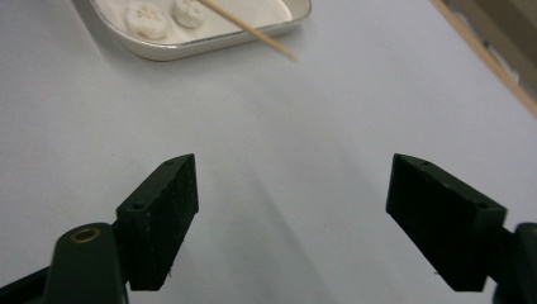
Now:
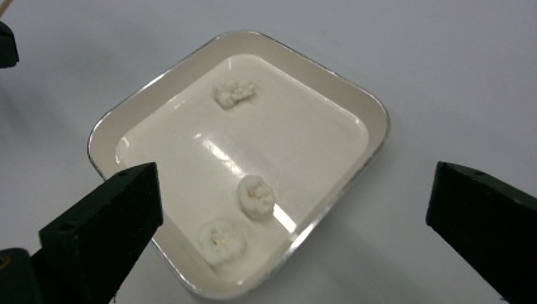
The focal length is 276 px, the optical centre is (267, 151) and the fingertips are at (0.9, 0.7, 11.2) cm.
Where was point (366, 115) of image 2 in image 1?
[292, 2]
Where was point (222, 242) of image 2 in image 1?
[146, 19]
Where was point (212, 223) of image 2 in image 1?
[145, 2]
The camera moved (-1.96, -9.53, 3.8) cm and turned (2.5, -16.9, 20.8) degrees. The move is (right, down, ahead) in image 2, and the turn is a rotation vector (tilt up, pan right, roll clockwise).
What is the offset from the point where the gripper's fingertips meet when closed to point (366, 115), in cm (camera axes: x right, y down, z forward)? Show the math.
In image 1: (292, 2)
Lens distortion: small
Corrected for the turn = (292, 2) rotated by (-2.5, 16.9, -20.8) degrees = (320, -3)
Parallax in y = -3 − 115 = -118 px
Pixels from centre = -3 − 151 = -154 px
Depth = (focal length × move down − pixels from centre × move ahead) / parallax = (276 × (-9.53) − (-154) × 3.8) / (-118) = (-2630.28 − (-585.2)) / (-118) = -2045.08 / (-118) = 17.3 cm
Right of the camera = (x − centre x) × depth / focal length = (366 − 267) × 17.3 / 276 = 6.2 cm
Down from the camera = (y − centre y) × depth / focal length = (115 − 151) × 17.3 / 276 = -2.3 cm
From the fingertips = (right, down, depth) − fingertips = (6.2, -2.3, 17.3) − (0.9, 0.7, 11.2) = (5.3, -3.0, 6.1) cm
Would closing now pinch that exact spot? no
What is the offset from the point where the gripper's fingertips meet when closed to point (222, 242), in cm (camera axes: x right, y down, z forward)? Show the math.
In image 1: (146, 19)
Lens distortion: small
Corrected for the turn = (146, 19) rotated by (-2.5, 16.9, -20.8) degrees = (202, 77)
Parallax in y = 77 − 242 = -165 px
Pixels from centre = 77 − 151 = -74 px
Depth = (focal length × move down − pixels from centre × move ahead) / parallax = (276 × (-9.53) − (-74) × 3.8) / (-165) = (-2630.28 − (-281.2)) / (-165) = -2349.08 / (-165) = 14.2 cm
Right of the camera = (x − centre x) × depth / focal length = (222 − 267) × 14.2 / 276 = -2.3 cm
Down from the camera = (y − centre y) × depth / focal length = (242 − 151) × 14.2 / 276 = 4.7 cm
From the fingertips = (right, down, depth) − fingertips = (-2.3, 4.7, 14.2) − (0.9, 0.7, 11.2) = (-3.2, 4.0, 3.0) cm
Would closing now pinch that exact spot? no
